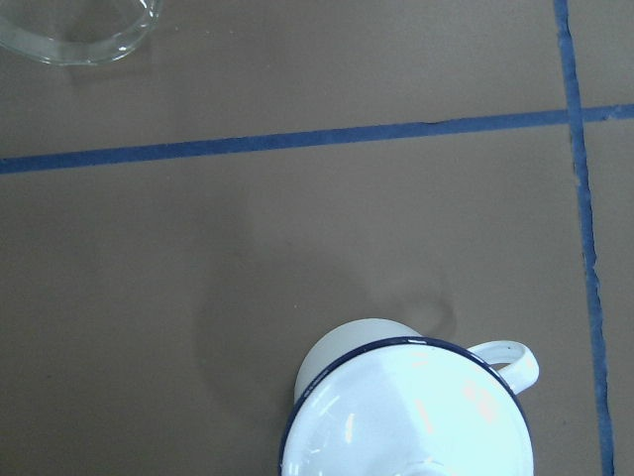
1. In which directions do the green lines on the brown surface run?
The lines are blue, not green.
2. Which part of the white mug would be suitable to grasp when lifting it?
Its handle.
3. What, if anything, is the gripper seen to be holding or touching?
Nothing visible; no gripper is in view.
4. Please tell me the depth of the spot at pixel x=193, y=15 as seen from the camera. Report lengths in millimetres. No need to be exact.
289
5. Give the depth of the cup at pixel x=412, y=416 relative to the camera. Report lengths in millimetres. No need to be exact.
180
